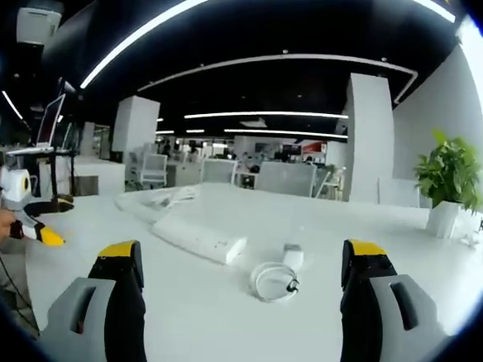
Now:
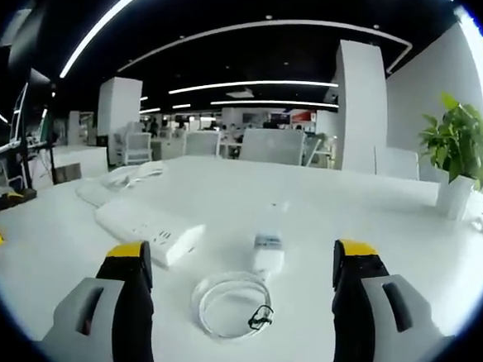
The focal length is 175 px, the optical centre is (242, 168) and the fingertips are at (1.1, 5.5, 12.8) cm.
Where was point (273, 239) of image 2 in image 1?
[295, 245]
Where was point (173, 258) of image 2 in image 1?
[230, 258]
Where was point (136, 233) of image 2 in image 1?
[197, 242]
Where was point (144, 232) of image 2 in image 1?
[203, 242]
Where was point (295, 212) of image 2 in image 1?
[311, 232]
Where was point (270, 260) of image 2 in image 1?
[294, 258]
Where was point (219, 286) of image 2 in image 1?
[264, 272]
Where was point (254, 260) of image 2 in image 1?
[283, 259]
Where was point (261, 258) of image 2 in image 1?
[288, 257]
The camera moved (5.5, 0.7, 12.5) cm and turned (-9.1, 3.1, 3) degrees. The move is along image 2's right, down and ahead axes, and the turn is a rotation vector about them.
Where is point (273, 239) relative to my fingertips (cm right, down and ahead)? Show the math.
Match in image 1: (295, 245)
Lens distortion: too large to triangulate
Estimated depth: about 19.8 cm
Right of the camera: about 3.7 cm
Down from the camera: about 8.7 cm
Offset = (right, down, depth) - fingertips = (3.7, 8.7, 19.8) - (1.1, 5.5, 12.8) = (2.6, 3.2, 7.0) cm
Between the fingers? no
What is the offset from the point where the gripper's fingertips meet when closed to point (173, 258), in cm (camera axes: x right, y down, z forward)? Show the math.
Match in image 1: (230, 258)
Lens distortion: too large to triangulate
Estimated depth: about 18.7 cm
Right of the camera: about -8.8 cm
Down from the camera: about 11.4 cm
Offset = (right, down, depth) - fingertips = (-8.8, 11.4, 18.7) - (1.1, 5.5, 12.8) = (-9.9, 5.9, 5.9) cm
Between the fingers? no
